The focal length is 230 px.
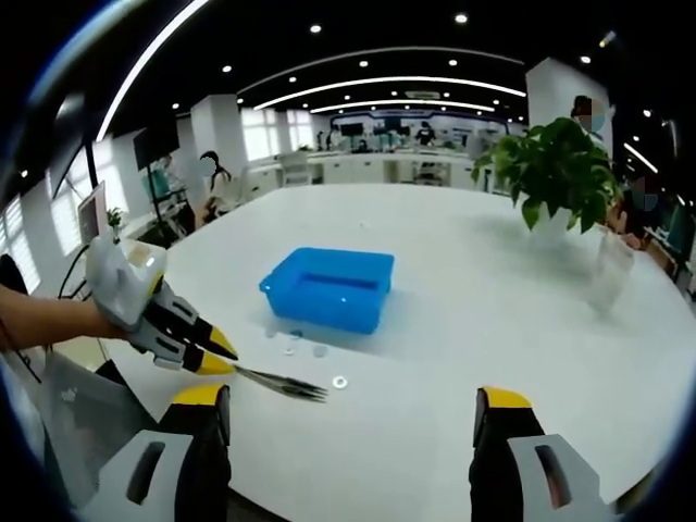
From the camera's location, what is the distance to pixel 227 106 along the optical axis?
2.89 m

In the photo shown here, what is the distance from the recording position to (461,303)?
309 mm

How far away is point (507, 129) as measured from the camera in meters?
3.66

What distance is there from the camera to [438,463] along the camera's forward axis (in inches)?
5.56

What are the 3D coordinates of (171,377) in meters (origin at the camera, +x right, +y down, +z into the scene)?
(-0.248, 0.136, 0.225)

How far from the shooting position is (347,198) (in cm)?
83.5

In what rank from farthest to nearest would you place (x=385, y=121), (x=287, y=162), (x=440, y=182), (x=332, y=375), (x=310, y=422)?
(x=385, y=121) → (x=440, y=182) → (x=287, y=162) → (x=332, y=375) → (x=310, y=422)

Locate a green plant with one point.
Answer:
[555,173]

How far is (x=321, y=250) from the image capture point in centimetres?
36.9

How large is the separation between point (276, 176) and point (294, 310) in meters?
3.14

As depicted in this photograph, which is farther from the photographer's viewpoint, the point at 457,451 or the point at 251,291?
the point at 251,291

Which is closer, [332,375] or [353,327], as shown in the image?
[332,375]

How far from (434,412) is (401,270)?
256 millimetres

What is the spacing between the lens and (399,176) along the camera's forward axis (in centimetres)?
320.9

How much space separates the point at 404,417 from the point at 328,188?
1023 millimetres

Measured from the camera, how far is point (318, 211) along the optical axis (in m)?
0.73

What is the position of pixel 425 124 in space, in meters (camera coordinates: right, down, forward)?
(1.762, -3.633, 4.284)

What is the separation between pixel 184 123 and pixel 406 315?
5462mm
